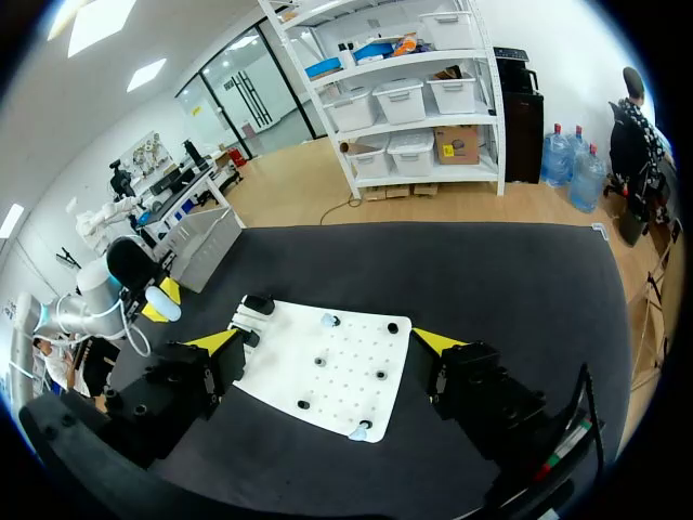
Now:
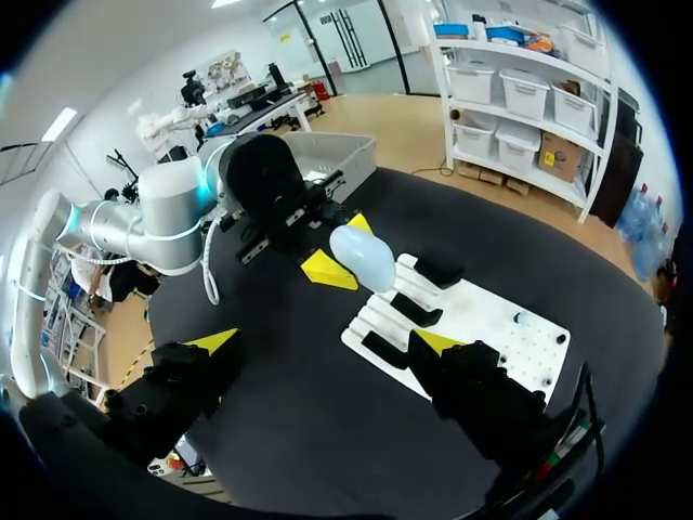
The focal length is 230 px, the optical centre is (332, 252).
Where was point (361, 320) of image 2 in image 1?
hidden
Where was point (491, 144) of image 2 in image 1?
[387, 161]
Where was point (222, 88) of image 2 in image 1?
[148, 173]
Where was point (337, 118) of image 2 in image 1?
[256, 181]
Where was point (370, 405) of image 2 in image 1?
[233, 414]
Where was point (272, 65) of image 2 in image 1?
[187, 142]
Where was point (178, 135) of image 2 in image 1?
[114, 229]
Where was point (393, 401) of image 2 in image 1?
[246, 408]
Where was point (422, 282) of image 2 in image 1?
[254, 313]
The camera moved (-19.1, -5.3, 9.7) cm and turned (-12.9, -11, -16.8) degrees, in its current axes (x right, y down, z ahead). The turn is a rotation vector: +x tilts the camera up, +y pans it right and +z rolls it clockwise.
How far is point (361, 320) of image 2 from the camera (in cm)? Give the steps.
Match in image 1: hidden, so can't triangulate
Estimated depth ≈ 29.5 cm
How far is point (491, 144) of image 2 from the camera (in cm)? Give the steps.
Match in image 1: (387, 161)
Lens distortion: too large to triangulate
Estimated depth ≈ 116.2 cm
